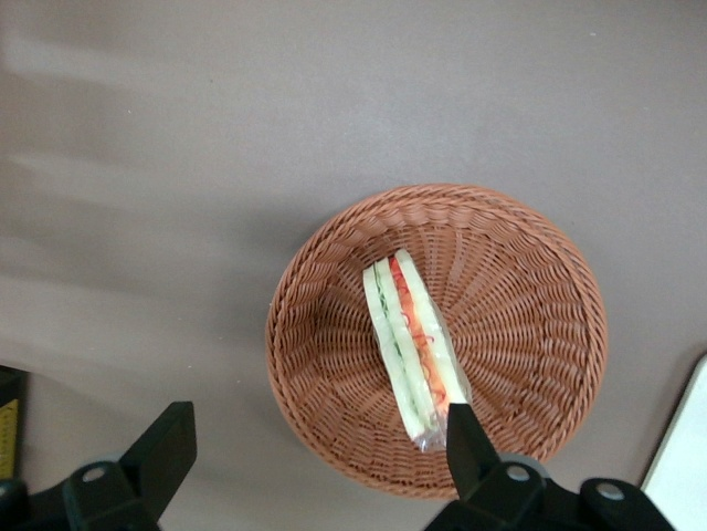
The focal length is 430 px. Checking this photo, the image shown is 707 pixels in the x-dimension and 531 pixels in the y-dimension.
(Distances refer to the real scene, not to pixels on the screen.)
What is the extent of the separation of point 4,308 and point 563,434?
1.847 feet

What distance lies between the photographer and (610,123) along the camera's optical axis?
0.375 meters

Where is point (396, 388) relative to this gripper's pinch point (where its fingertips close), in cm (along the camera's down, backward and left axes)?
(3.6, -15.9, -4.2)

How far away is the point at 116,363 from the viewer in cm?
45.0

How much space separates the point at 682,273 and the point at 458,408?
1.254 ft

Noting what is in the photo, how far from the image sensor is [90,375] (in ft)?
1.490

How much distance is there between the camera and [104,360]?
1.474 ft

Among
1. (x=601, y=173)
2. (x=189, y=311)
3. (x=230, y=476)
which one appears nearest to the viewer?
(x=601, y=173)

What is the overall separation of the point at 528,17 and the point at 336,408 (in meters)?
0.395

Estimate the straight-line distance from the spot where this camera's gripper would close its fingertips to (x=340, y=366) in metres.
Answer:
0.263

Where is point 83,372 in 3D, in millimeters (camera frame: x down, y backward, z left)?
(107, -454, 291)

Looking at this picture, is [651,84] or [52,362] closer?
[651,84]

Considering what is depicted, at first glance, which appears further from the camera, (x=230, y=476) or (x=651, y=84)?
(x=230, y=476)

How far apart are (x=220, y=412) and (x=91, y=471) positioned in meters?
0.375

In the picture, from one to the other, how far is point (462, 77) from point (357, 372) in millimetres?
288

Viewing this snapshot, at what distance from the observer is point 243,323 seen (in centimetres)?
43.3

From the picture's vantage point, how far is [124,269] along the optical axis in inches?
16.80

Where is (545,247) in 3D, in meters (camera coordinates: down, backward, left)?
(-0.020, -0.350, -0.154)

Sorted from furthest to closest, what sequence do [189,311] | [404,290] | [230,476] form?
[230,476]
[189,311]
[404,290]

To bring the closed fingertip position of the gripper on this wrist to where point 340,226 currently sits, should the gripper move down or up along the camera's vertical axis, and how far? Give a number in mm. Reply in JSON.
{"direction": "up", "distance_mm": 89}

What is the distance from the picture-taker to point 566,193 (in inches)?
15.35

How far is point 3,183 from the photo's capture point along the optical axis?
0.413 m

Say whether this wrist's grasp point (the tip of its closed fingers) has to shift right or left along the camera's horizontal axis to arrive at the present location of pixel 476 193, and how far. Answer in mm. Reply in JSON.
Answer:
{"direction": "right", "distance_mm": 107}

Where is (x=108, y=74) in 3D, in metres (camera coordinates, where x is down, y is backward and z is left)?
(-0.179, -0.387, 0.225)

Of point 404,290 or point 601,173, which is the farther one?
point 601,173

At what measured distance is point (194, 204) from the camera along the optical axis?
0.409 m

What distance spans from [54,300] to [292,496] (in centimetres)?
32.7
